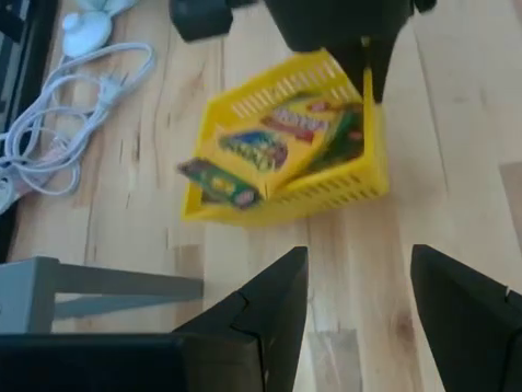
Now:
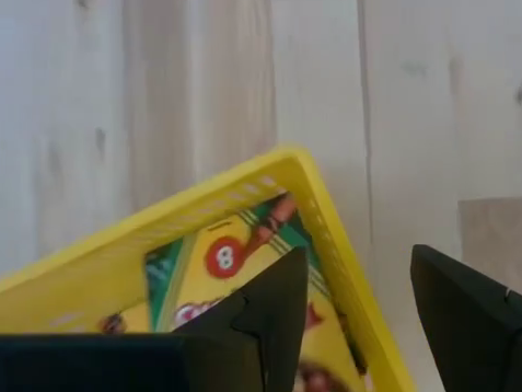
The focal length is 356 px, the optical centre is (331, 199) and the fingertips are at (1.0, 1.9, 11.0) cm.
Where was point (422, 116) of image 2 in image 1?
[469, 122]
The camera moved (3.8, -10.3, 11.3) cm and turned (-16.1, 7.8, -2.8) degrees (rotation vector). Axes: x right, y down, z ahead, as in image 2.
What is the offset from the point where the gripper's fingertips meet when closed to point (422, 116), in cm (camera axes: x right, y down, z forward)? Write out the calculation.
In image 1: (469, 122)
Lens distortion: small
Without the rotation = (469, 122) rotated by (16.1, -7.8, 2.8) degrees = (433, 20)
Disparity in y = 20 - 116 = -96 px
Pixels from centre = 20 - 199 = -179 px
Depth = (focal length × move down - pixels from centre × move ahead) / disparity = (356 × (-10.3) - (-179) × 11.3) / (-96) = (-3666.8 - (-2022.7)) / (-96) = -1644.1 / (-96) = 17.1 cm
Right of the camera = (x - centre x) × depth / focal length = (422 - 331) × 17.1 / 356 = 4.4 cm
Down from the camera = (y - centre y) × depth / focal length = (116 - 199) × 17.1 / 356 = -4.0 cm
From the fingertips = (right, down, depth) - fingertips = (4.4, -4.0, 17.1) - (1.0, 1.9, 11.0) = (3.4, -5.9, 6.1) cm
Would closing now pinch that exact spot? no
